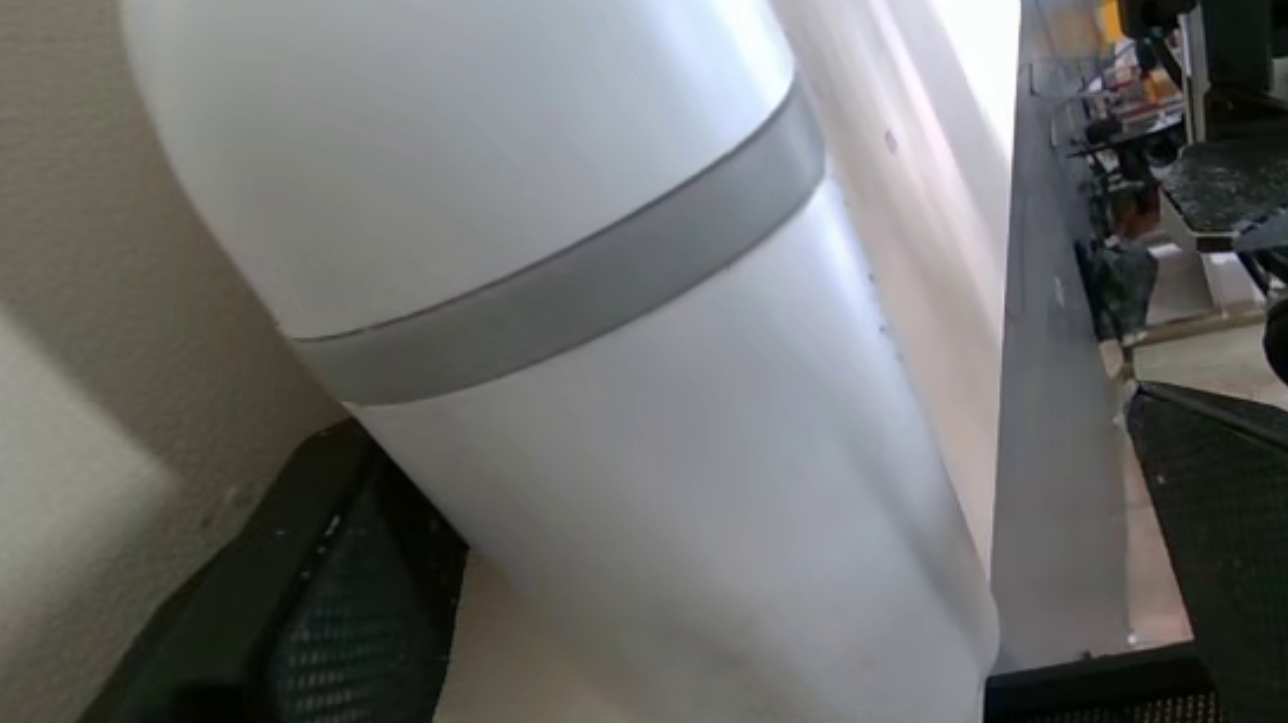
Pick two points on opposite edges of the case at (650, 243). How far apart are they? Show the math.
Physical span ≈ 4.4 cm
Endpoints: (324, 381), (827, 169)
Span in the image = √((827 − 324)² + (381 − 169)²) = 546 px
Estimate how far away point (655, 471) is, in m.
0.07
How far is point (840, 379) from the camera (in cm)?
7.8
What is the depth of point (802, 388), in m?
0.07
